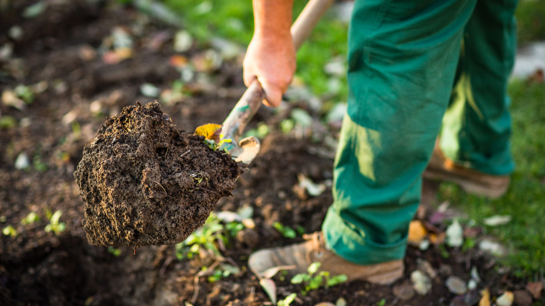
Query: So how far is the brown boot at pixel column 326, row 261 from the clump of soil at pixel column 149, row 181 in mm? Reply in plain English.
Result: The distance is about 380 millimetres.
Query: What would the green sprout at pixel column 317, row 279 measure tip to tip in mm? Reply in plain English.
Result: Estimated 103 millimetres.
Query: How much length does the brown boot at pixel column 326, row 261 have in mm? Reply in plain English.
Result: I'd guess 283 millimetres.
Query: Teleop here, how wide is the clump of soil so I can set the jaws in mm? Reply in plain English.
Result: I'd say 247 millimetres.
